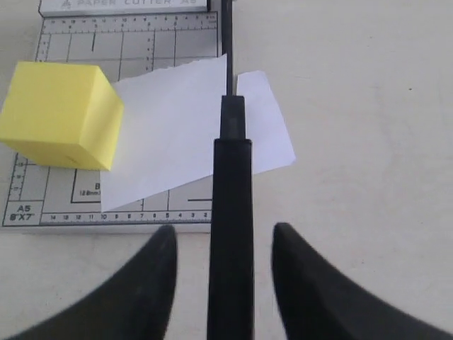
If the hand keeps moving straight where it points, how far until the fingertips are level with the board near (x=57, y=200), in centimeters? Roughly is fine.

Estimated 15 cm.

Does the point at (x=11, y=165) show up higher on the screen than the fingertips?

Yep.

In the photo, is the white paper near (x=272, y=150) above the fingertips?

Yep.

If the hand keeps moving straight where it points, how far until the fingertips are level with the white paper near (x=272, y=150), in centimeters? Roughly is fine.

Estimated 21 cm.

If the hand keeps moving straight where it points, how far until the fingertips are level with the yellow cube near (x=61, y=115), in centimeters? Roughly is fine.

Estimated 13 cm.

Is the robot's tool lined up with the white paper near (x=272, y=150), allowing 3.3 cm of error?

Nope.

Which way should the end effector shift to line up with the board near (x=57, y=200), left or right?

Left, no doubt.

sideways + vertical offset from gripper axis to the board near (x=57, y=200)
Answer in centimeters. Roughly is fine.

It's 13 cm left and 6 cm down in the gripper's frame.

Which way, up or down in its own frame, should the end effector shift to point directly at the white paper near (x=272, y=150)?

Move down.

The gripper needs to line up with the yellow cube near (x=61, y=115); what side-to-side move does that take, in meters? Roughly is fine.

Close to 0.11 m left.

